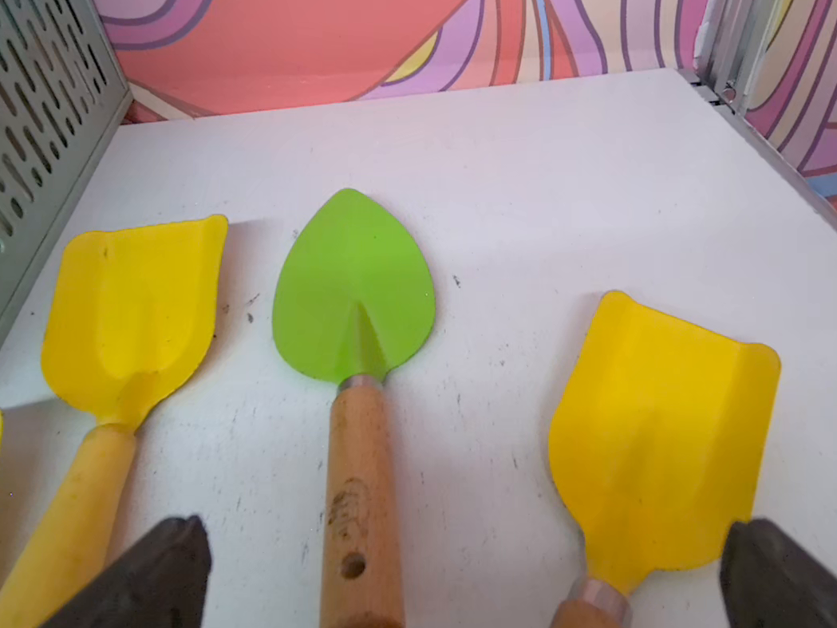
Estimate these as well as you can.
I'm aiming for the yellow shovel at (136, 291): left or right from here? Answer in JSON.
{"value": "left"}
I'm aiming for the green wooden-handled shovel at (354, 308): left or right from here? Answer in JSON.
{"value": "left"}
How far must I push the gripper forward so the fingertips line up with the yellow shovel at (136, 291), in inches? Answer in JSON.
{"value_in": 5.6}
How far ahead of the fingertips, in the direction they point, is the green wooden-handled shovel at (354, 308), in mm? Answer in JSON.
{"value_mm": 145}
